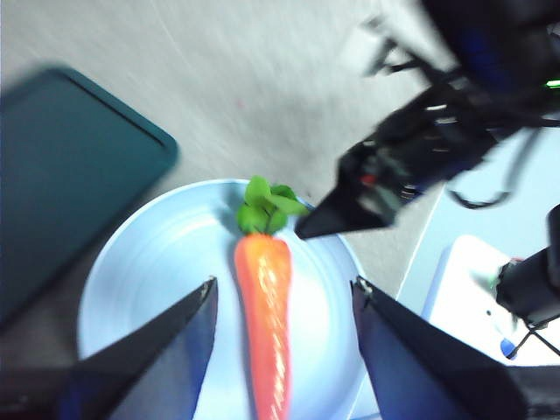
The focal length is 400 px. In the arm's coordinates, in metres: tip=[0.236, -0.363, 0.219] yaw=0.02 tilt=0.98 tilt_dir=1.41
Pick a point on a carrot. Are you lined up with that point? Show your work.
Carrot: at (263, 258)
Going straight down, the gripper lands at: (216, 395)
Gap right in the picture ≈ 0.021 m
Gap up in the picture ≈ 0.088 m
Picture right, in the arm's axes = (cos(yaw), sin(yaw)) = (cos(0.02), sin(0.02)) = (1.000, 0.020)
Picture up, in the arm's axes = (-sin(yaw), cos(yaw)) = (-0.020, 1.000)
Move = gap right × picture right + gap up × picture up = 0.021 × (1.000, 0.020) + 0.088 × (-0.020, 1.000) = (0.019, 0.088) m
New position = tip + move = (0.236, -0.363) + (0.019, 0.088) = (0.255, -0.275) m
Length of the move = √(0.019² + 0.088²) = 0.090 m
Lined up (within 0.02 m)? 0.090 ≥ 0.02, so no
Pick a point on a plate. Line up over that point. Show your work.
Plate: at (179, 240)
Going straight down, the gripper lands at: (216, 395)
Gap right in the picture ≈ -0.044 m
Gap up in the picture ≈ 0.119 m
Picture right, in the arm's axes = (cos(yaw), sin(yaw)) = (cos(0.02), sin(0.02)) = (1.000, 0.020)
Picture up, in the arm's axes = (-sin(yaw), cos(yaw)) = (-0.020, 1.000)
Move = gap right × picture right + gap up × picture up = -0.044 × (1.000, 0.020) + 0.119 × (-0.020, 1.000) = (-0.046, 0.118) m
New position = tip + move = (0.236, -0.363) + (-0.046, 0.118) = (0.190, -0.245) m
Length of the move = √((-0.046)² + 0.118²) = 0.127 m
Lined up to begin with (within 0.02 m)? 0.127 ≥ 0.02, so no
